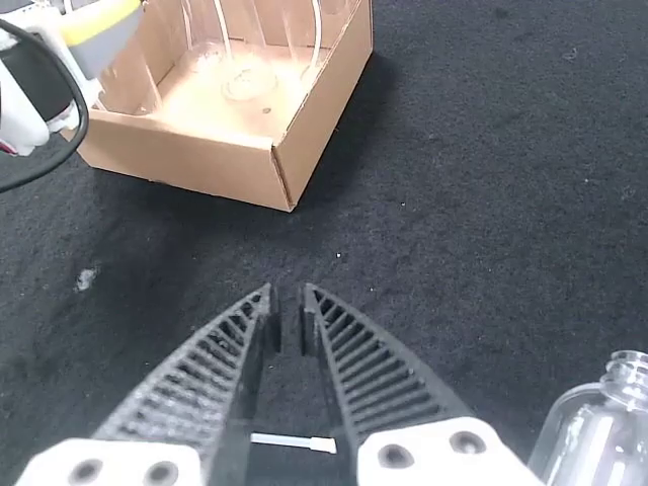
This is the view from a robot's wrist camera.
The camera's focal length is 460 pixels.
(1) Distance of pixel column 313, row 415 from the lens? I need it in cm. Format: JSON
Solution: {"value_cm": 19.7}
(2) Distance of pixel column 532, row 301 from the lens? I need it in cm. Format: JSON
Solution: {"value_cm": 20.8}
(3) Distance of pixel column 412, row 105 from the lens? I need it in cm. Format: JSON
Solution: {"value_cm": 29.3}
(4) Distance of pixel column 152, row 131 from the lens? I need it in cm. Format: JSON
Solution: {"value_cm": 25.2}
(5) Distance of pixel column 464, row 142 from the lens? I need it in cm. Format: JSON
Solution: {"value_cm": 26.8}
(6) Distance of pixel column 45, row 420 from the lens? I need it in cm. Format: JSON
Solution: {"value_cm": 21.8}
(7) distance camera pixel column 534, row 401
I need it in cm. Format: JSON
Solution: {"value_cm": 18.5}
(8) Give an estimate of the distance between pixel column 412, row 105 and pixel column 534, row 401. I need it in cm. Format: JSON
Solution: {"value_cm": 18.6}
